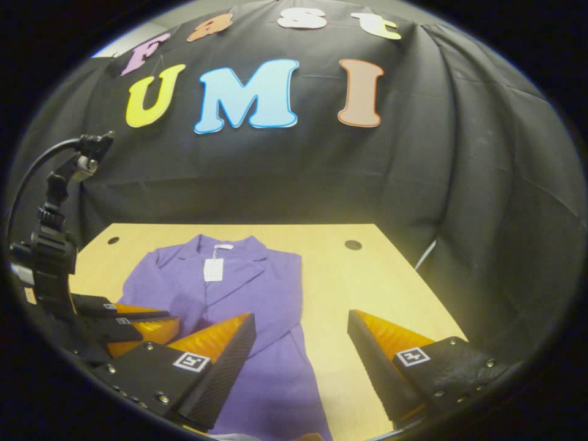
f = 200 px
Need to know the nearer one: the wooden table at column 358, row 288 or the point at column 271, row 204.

The wooden table at column 358, row 288.

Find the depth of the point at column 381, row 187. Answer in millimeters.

659mm.

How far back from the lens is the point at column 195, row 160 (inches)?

23in.

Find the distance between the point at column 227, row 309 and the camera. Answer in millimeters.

325mm.

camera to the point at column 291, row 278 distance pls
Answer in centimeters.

41cm.

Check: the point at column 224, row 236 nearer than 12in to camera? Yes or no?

No.

